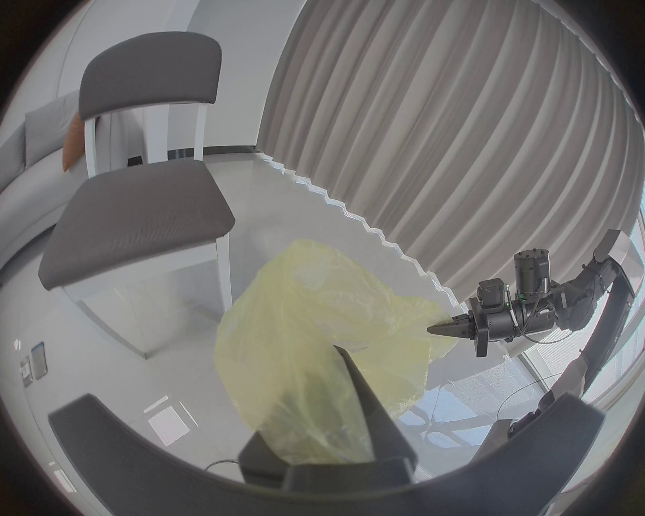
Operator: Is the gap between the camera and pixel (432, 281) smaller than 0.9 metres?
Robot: Nope
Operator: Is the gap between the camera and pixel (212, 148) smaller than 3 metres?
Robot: Yep
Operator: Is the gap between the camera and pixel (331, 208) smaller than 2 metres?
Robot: Yep
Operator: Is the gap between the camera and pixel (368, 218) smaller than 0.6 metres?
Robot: Nope
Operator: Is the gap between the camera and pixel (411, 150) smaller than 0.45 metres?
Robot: Nope
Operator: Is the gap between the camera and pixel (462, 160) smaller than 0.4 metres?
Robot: Nope
